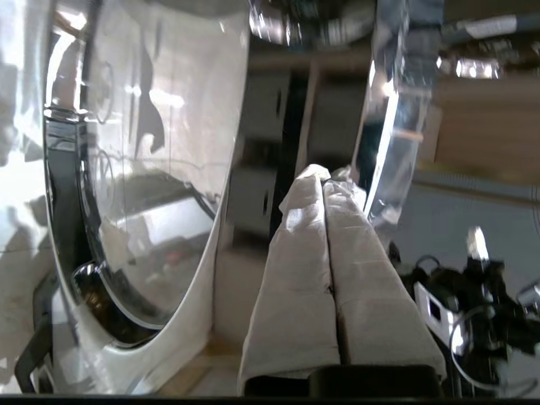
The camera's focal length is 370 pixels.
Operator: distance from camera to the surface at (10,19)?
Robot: around 74.4 centimetres
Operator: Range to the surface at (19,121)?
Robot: around 71.2 centimetres
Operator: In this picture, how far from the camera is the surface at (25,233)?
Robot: around 75.7 centimetres
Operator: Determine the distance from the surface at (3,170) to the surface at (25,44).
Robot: around 24.2 centimetres
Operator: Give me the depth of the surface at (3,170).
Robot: around 71.4 centimetres
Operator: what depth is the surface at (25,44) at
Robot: around 71.5 centimetres
